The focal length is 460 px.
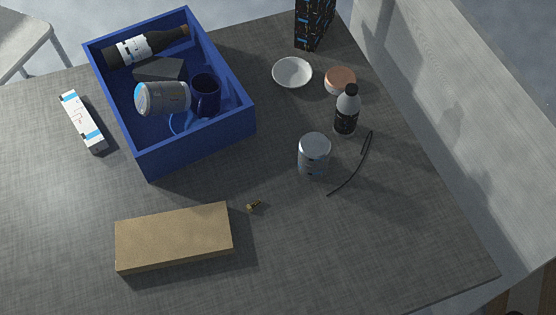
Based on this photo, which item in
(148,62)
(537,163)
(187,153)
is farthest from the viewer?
(148,62)

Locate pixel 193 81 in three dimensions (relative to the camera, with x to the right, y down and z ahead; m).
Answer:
(-0.210, -0.190, 1.150)

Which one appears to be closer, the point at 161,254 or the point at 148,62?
the point at 161,254

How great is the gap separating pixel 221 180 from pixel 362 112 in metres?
0.41

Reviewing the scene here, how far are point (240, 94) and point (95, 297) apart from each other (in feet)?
1.84

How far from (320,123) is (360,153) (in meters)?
0.14

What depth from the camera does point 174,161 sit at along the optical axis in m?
1.11

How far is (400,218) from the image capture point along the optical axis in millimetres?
1071

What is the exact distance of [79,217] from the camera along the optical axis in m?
1.08

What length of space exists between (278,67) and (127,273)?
2.188 feet

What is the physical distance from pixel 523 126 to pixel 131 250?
0.86 m

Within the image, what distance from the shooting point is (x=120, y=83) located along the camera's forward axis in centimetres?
128.5

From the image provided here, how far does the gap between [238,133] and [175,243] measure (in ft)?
1.03

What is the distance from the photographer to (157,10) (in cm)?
251.5

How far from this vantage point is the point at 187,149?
1098 mm

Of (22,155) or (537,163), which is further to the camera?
(22,155)

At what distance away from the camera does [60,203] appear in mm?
1100

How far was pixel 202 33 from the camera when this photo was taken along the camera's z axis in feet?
4.00

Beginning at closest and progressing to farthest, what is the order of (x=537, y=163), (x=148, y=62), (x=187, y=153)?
(x=537, y=163)
(x=187, y=153)
(x=148, y=62)

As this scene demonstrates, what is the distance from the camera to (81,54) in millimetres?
2354

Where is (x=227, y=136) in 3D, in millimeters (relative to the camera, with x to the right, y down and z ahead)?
(-124, -51, 1144)

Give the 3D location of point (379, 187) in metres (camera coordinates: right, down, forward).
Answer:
(0.246, 0.072, 1.113)

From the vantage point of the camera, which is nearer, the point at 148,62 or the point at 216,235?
the point at 216,235
